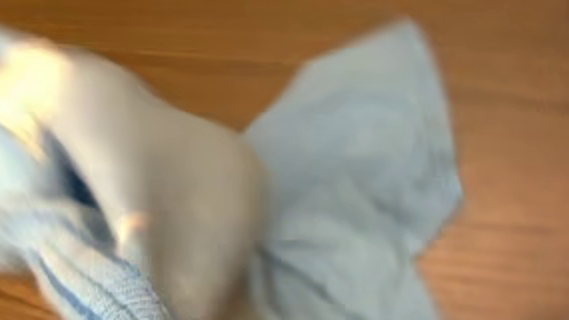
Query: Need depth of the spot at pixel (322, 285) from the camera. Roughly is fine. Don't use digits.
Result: forty-seven centimetres
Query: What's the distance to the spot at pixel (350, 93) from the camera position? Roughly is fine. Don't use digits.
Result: fifty-one centimetres
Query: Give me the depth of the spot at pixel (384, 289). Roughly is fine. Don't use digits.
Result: forty-seven centimetres
